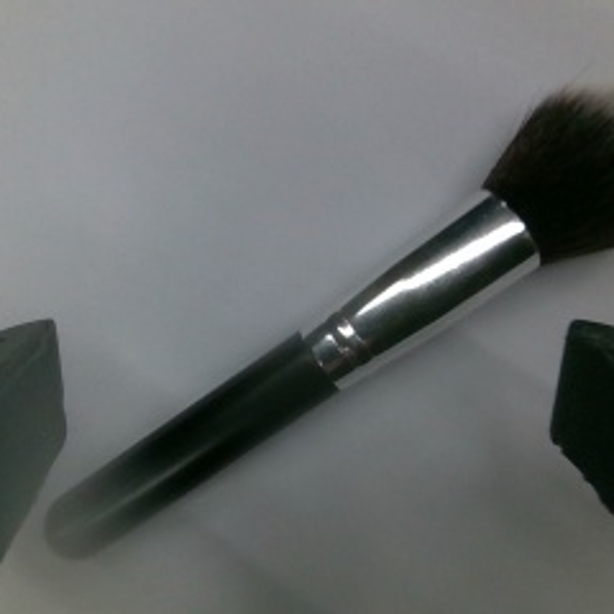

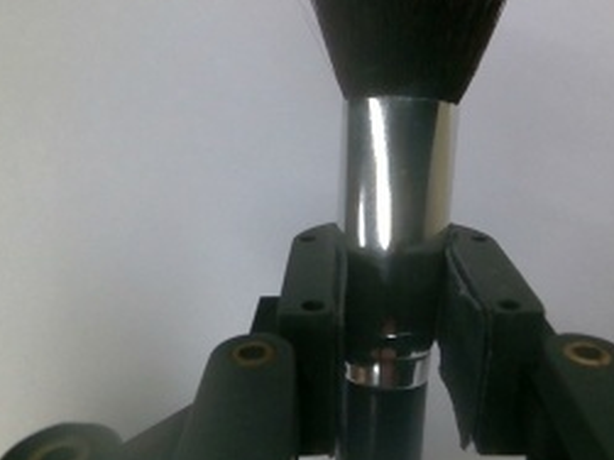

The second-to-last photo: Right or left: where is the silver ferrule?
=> Right
